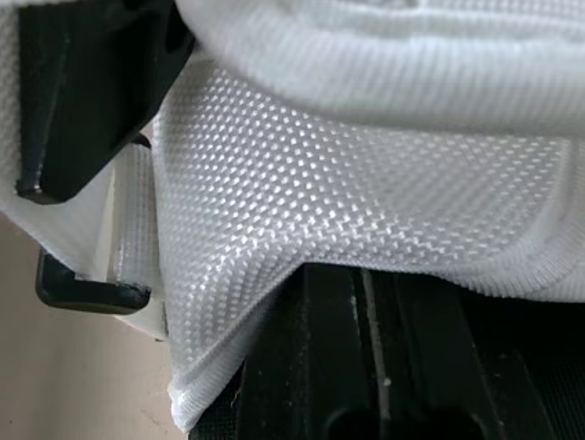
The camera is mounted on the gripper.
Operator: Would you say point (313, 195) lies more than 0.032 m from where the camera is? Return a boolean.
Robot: True
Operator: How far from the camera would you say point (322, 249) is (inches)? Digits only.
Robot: 2.5
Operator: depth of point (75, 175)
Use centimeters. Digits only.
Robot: 6.9
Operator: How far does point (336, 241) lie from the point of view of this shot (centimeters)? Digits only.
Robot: 6.3
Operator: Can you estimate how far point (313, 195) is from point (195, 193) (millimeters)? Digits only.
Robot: 19
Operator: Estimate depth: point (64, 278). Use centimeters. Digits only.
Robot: 8.4
